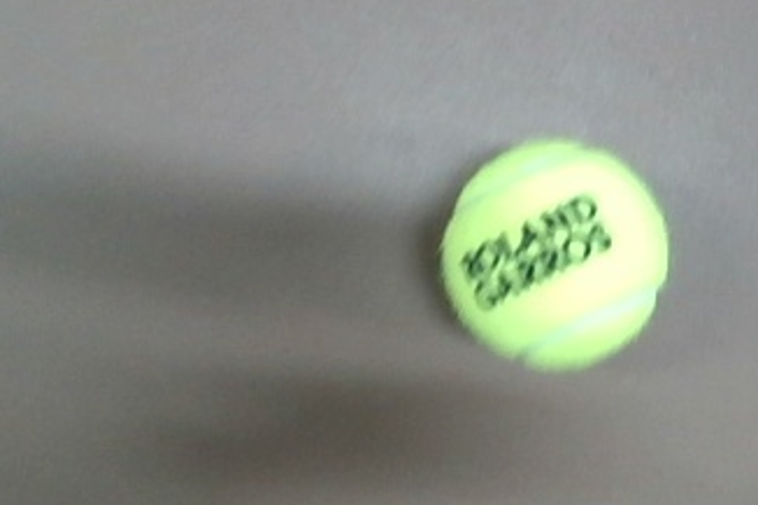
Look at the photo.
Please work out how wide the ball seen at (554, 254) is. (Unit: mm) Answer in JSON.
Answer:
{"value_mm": 66}
